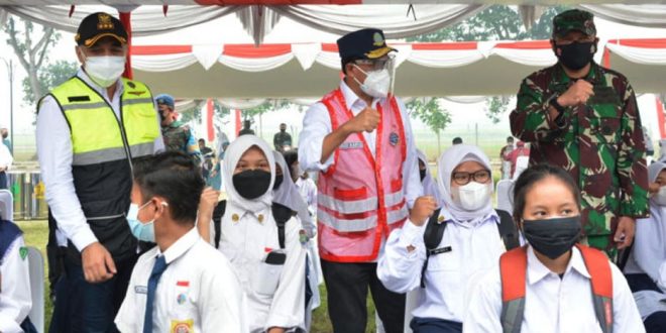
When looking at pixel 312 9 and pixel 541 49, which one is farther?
pixel 541 49

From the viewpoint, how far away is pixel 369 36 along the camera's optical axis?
13.1ft

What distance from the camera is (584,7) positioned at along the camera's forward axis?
19.6 ft

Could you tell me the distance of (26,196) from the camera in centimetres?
1842

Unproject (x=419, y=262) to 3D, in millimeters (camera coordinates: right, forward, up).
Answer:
(382, 3605, -426)

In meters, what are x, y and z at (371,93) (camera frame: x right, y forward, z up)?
(0.19, 4.03, 0.36)

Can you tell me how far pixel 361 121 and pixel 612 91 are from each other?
4.55 feet

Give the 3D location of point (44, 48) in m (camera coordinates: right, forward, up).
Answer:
(-13.54, 38.31, 5.53)

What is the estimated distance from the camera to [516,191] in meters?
2.80

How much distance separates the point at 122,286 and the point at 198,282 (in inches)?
48.4

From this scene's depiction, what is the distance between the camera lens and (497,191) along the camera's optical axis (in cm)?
616

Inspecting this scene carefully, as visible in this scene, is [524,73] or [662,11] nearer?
[662,11]

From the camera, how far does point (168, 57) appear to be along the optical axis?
42.4ft

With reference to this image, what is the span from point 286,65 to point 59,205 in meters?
10.6

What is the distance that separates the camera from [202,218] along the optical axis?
353 centimetres

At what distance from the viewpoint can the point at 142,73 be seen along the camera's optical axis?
1358 centimetres

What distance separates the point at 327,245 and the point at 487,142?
4263 centimetres

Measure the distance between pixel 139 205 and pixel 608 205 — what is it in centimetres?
239

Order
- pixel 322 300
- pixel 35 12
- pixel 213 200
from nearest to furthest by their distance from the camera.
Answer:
pixel 213 200 < pixel 35 12 < pixel 322 300

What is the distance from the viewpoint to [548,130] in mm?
3994

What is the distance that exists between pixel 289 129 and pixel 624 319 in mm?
34102

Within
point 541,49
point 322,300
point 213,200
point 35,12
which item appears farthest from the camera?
point 541,49
